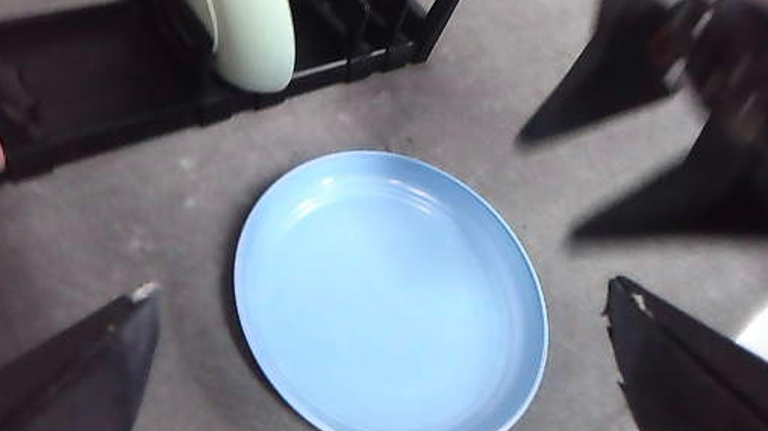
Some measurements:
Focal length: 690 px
what's the in-plane offset to the blue plate at pixel (390, 377) from the tool tip's line
I need it in mm.
About 2 mm to the right and 201 mm down.

fingertips to the blue plate at pixel (390, 377), forward component along the approach axis only, in mm?
221 mm more.

How far away from the fingertips is the rack at pixel (70, 74), in mm?
I'd put it at 400 mm.

